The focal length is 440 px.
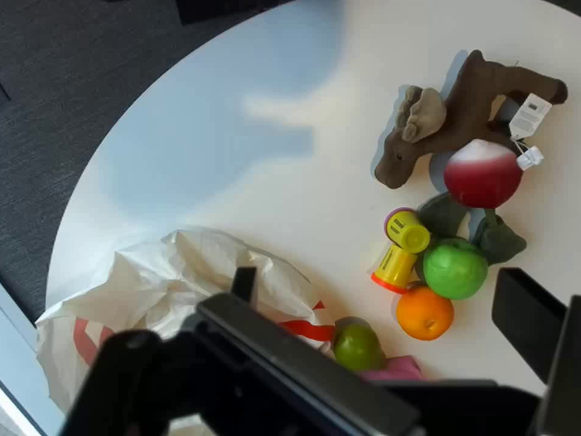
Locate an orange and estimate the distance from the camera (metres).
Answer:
(425, 313), 0.578 metres

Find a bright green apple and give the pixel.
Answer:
(455, 269)

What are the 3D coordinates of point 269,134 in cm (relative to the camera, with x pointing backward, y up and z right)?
(-55.7, 10.5, -2.6)

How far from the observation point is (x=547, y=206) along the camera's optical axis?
1.969ft

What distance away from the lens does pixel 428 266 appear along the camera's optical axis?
1.851ft

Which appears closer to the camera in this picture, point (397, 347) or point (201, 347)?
point (201, 347)

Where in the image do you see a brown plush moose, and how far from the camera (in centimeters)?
(468, 115), 50.2 centimeters

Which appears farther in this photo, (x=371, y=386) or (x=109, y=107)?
(x=109, y=107)

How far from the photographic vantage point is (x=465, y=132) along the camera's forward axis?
0.510m

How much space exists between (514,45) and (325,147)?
256mm

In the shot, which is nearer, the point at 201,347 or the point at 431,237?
the point at 201,347

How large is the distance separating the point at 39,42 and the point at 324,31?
102.5 cm

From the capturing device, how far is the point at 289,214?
1.933ft

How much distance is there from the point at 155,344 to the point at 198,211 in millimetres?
491

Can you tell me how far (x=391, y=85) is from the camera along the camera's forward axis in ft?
1.782

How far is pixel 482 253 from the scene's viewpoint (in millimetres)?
565

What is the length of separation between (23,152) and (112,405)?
142.1 cm

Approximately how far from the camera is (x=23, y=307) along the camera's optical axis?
4.697 feet

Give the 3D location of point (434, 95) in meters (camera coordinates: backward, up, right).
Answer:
(-0.493, 0.136, 0.160)

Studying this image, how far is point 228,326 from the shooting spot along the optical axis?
0.360 ft
